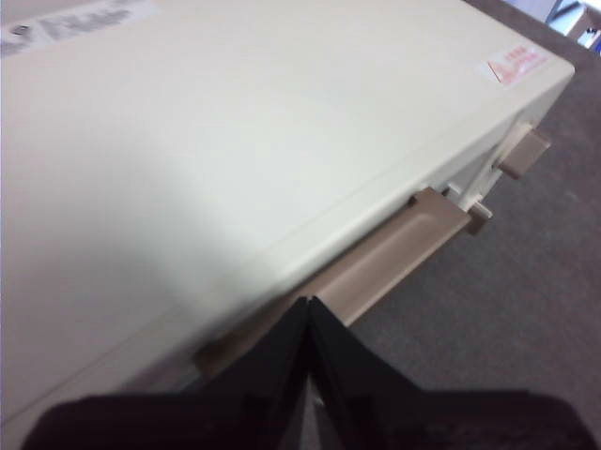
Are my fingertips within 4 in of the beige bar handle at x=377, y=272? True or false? true
